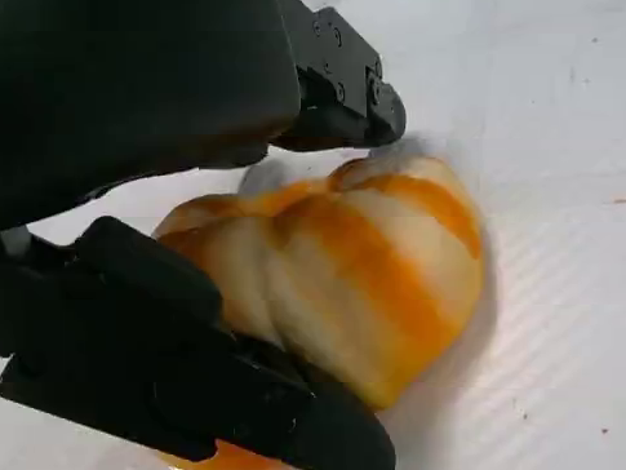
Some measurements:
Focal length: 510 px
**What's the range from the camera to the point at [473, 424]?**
11.5 centimeters

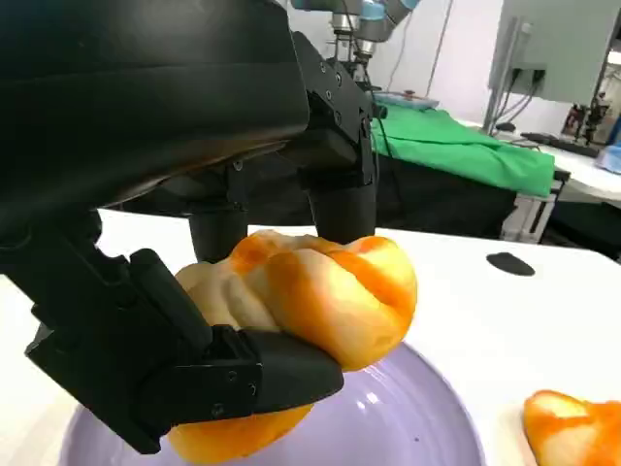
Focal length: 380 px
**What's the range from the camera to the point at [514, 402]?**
26.4 centimeters

